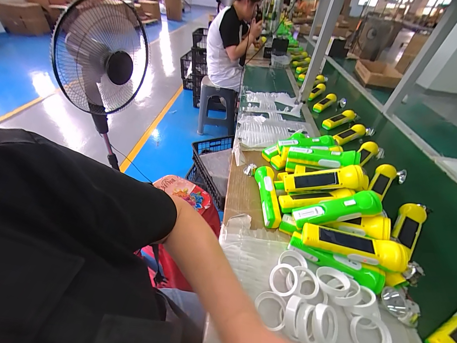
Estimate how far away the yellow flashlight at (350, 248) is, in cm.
35.6
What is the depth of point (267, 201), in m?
0.470
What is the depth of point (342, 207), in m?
0.389
